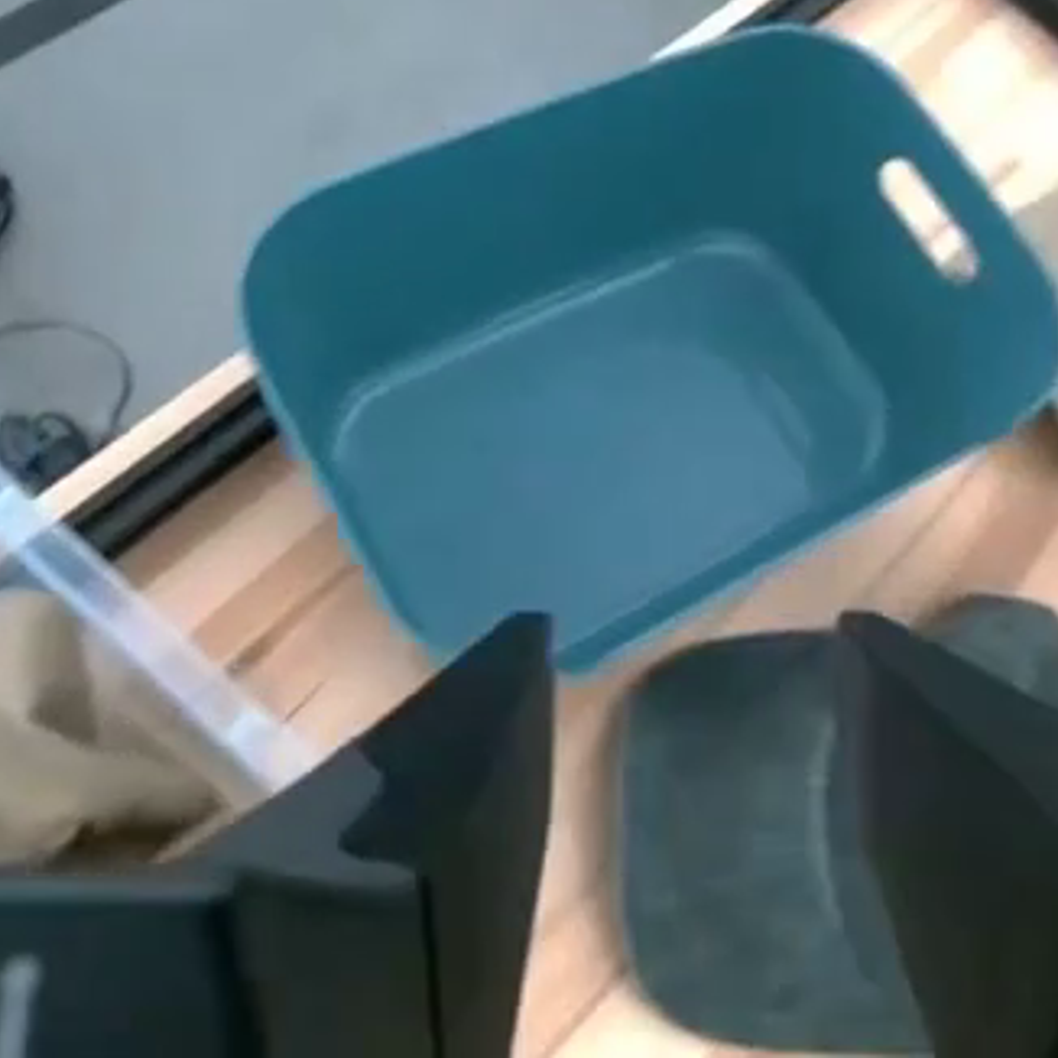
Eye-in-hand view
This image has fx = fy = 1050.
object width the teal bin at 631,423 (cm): 28.6
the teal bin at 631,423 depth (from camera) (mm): 470
